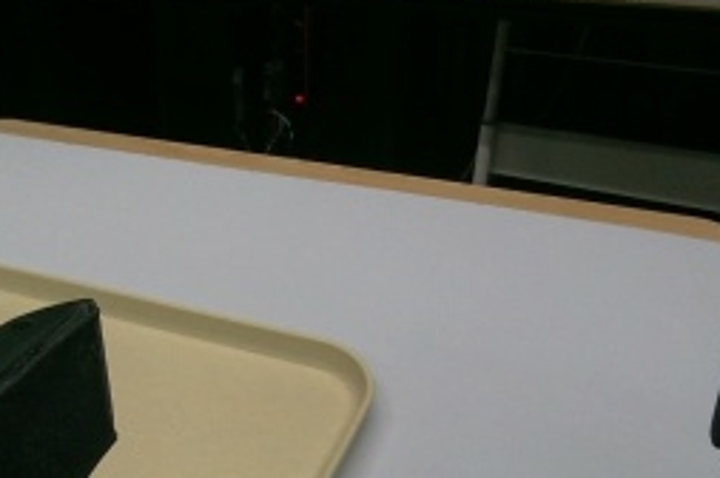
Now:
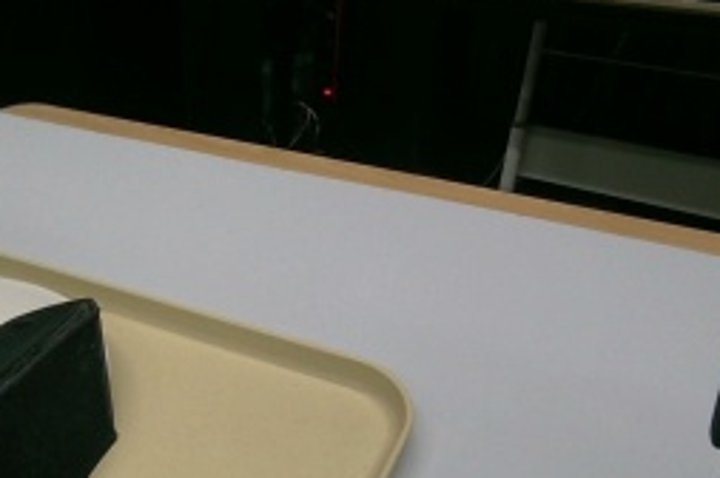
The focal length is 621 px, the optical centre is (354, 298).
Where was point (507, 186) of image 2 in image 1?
[481, 182]
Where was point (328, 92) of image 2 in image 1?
[300, 99]
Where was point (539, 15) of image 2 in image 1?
[502, 15]
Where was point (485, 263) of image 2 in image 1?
[447, 250]
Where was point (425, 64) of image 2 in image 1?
[393, 66]
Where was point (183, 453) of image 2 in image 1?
[160, 437]
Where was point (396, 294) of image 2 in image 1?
[363, 283]
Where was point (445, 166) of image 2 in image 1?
[418, 166]
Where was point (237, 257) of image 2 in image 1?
[208, 256]
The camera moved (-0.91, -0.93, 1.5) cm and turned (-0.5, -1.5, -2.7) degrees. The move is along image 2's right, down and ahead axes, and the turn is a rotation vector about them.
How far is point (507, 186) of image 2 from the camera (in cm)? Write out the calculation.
Match in image 1: (481, 182)
Lens distortion: small
Corrected for the turn = (481, 182) rotated by (0.5, 1.5, 2.7) degrees = (504, 182)
Shift in y = 182 - 186 = -4 px, too small to triangulate
Depth ≈ 172.3 cm
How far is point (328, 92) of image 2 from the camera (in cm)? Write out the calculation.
Match in image 1: (300, 99)
Lens distortion: small
Corrected for the turn = (300, 99) rotated by (0.5, 1.5, 2.7) degrees = (326, 91)
Shift in x = 326 - 328 = -2 px, too small to triangulate
Depth ≈ 202.5 cm
